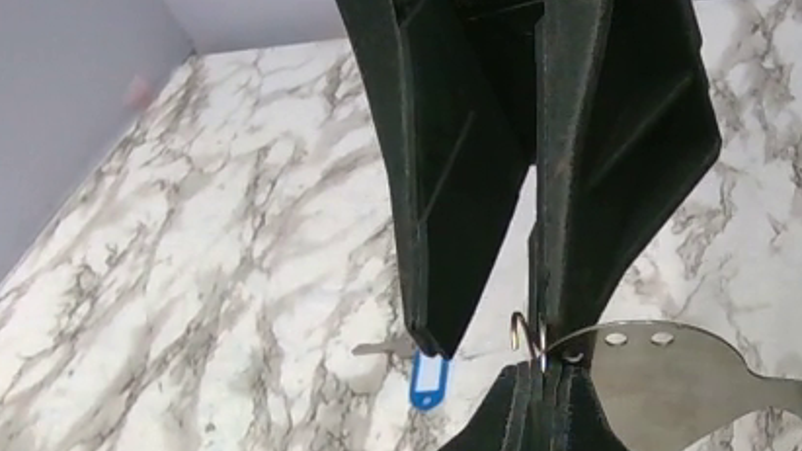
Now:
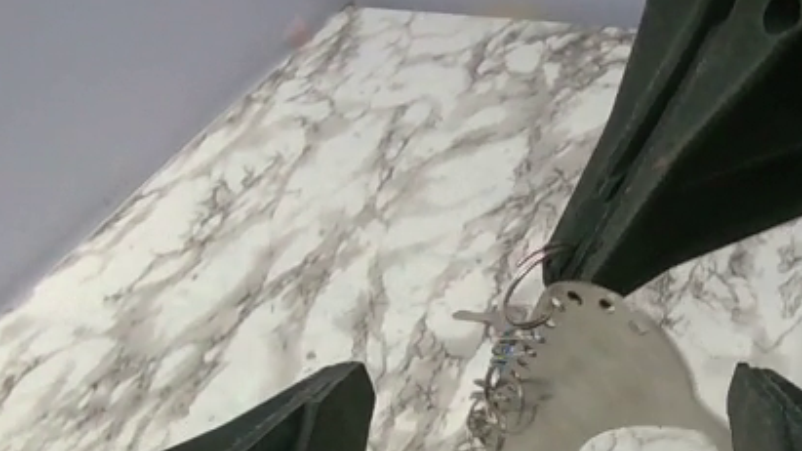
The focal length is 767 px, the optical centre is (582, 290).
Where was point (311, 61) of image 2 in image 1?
[160, 121]
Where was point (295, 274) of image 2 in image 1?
[179, 345]
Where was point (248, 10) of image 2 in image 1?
[78, 80]
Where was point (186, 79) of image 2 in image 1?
[23, 165]
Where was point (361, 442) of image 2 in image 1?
on the gripper
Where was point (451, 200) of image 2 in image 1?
[331, 233]
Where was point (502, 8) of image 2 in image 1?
hidden
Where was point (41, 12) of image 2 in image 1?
out of view
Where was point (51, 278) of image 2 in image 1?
out of view
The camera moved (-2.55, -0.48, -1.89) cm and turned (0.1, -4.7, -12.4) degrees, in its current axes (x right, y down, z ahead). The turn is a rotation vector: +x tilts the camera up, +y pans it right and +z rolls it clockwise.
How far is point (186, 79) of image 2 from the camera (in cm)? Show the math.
Match in image 1: (23, 165)
Lens distortion: too large to triangulate
Depth ≈ 74.1 cm
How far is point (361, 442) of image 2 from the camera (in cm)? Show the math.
Match in image 1: it moves with the camera, so can't triangulate
Depth ≈ 15.1 cm
